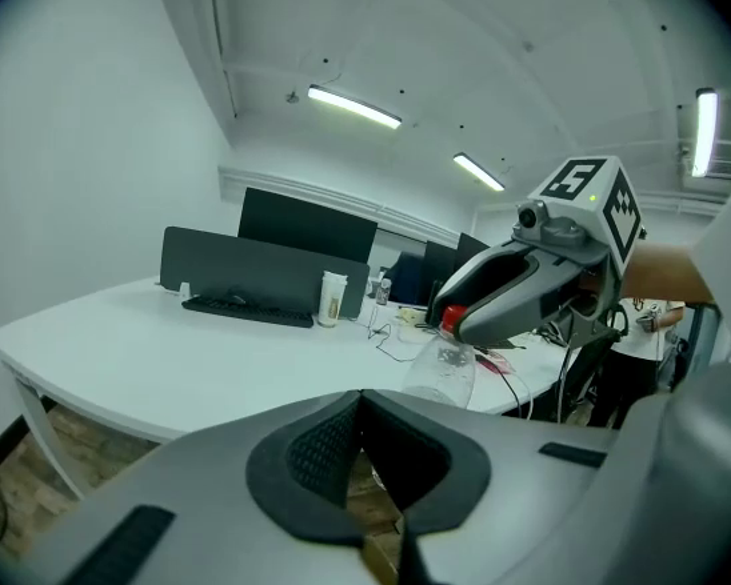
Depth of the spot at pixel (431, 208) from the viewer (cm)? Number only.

414.6

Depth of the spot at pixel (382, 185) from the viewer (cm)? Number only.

363.4

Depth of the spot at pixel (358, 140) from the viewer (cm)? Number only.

326.7

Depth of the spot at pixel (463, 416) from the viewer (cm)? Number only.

6.6

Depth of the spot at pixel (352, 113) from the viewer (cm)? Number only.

273.2

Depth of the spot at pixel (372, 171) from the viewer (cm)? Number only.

349.5

